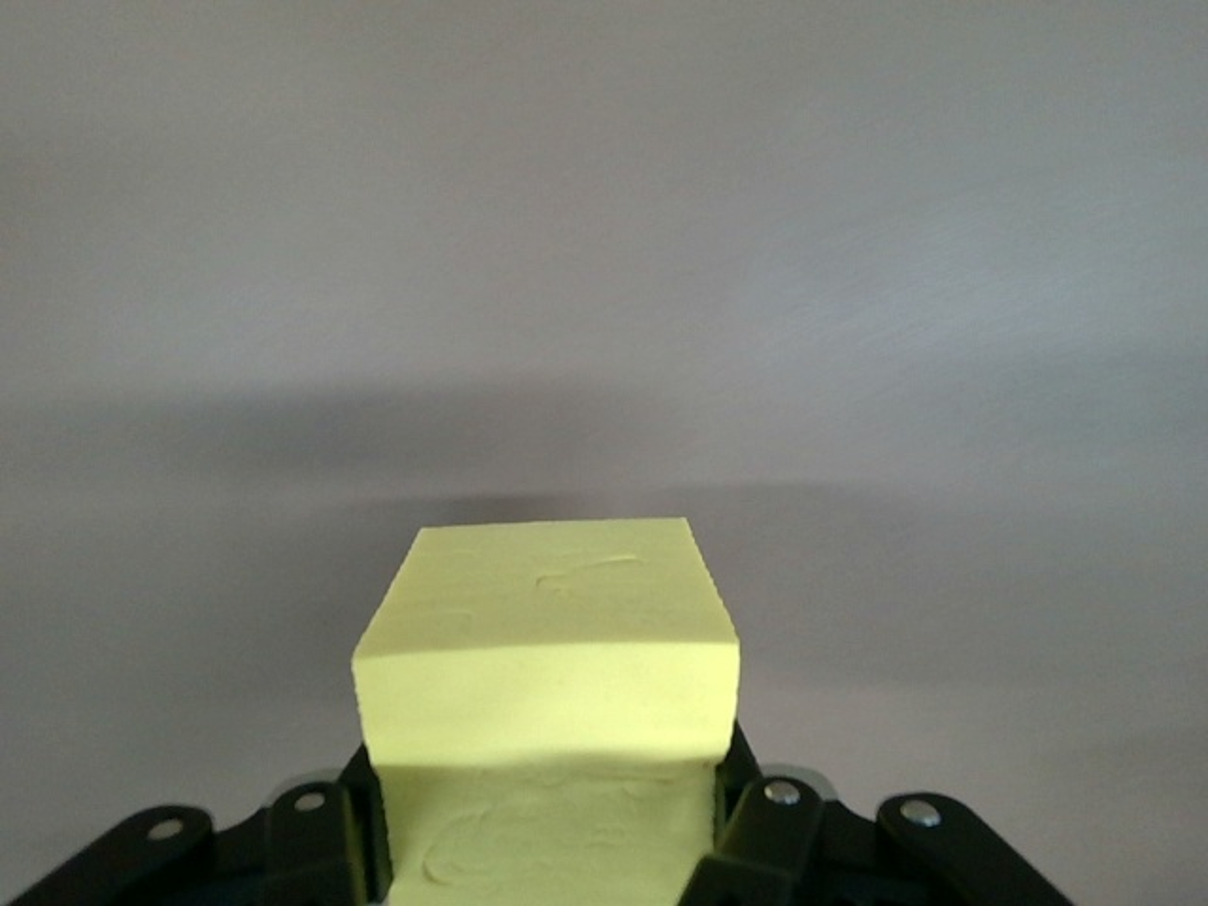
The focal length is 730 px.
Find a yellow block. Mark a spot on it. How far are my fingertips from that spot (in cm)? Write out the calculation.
Where the fingertips would meet: at (560, 721), depth ≈ 16.4 cm
Yellow block: at (548, 665), depth ≈ 11.4 cm
Forward = object depth − fingertip depth = 11.4 − 16.4 = -5.0 cm
Right of the fingertips ≈ 0.1 cm
Down from the fingertips ≈ -2.7 cm
Distance = √(forward² + right² + down²) = √((-5.0)² + 0.1² + (-2.7)²) = 5.7 cm
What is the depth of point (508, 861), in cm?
12.1
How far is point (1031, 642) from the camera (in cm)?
25.9
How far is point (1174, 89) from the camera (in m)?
0.233
